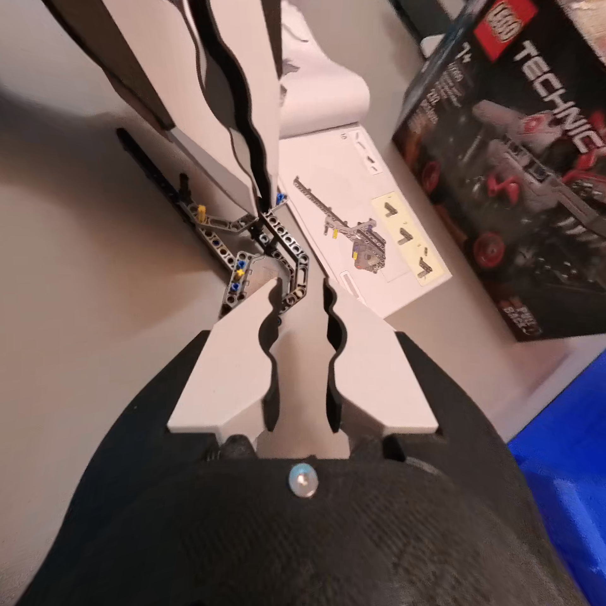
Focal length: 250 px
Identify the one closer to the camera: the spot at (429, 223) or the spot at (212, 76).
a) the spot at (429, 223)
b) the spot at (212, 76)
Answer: b
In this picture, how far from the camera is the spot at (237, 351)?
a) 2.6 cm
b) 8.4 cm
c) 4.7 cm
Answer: b
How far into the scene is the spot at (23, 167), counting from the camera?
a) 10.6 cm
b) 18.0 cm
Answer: b
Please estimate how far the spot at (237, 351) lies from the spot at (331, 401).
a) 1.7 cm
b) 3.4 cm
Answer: b
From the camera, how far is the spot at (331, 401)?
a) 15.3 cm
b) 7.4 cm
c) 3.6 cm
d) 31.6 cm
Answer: b
